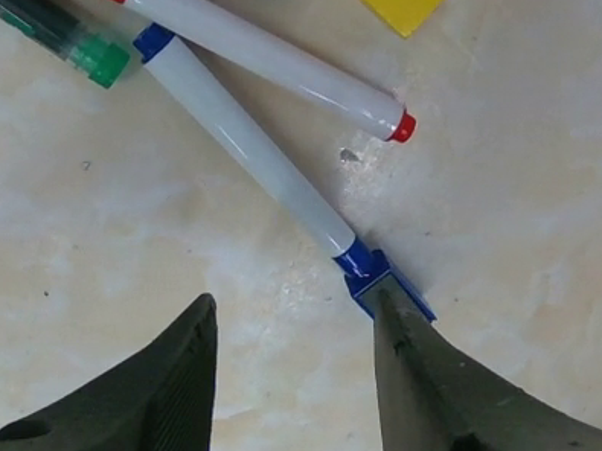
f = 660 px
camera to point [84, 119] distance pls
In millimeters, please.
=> Somewhere near 153 mm.
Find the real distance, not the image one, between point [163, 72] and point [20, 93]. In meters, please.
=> Roughly 0.034 m in a straight line.
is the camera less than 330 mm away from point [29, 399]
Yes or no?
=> Yes.
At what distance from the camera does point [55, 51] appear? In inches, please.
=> 5.5 in or so.
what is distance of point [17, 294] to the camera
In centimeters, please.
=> That's 17.1 cm.
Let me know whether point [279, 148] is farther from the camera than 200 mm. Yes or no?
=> No.
